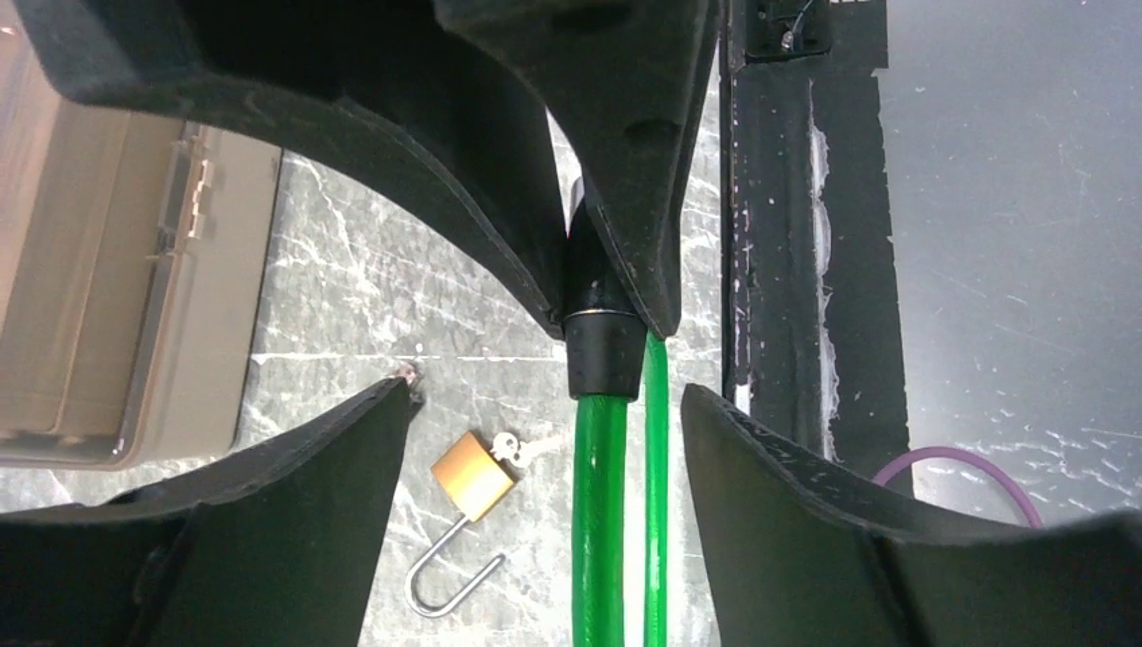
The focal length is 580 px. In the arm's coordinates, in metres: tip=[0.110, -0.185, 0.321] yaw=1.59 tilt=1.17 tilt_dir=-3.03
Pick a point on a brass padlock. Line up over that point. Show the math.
Brass padlock: pixel (477, 481)
Going straight down, the gripper lands at: (654, 458)
Error right in the image ≈ -0.136 m
Error up in the image ≈ -0.017 m
Image right, in the arm's axes = (cos(yaw), sin(yaw)) = (cos(1.59), sin(1.59)) = (-0.019, 1.000)
Image up, in the arm's axes = (-sin(yaw), cos(yaw)) = (-1.000, -0.019)
Move = error right * image right + error up * image up = -0.136 * (-0.019, 1.000) + (-0.017) * (-1.000, -0.019) = (0.020, -0.136) m
Target = tip + move = (0.110, -0.185) + (0.020, -0.136) = (0.130, -0.321) m
Distance to move = sqrt(0.020^2 + (-0.136)^2) = 0.137 m
Lined up to begin with (within 0.02 m)? 0.137 >= 0.02, so no
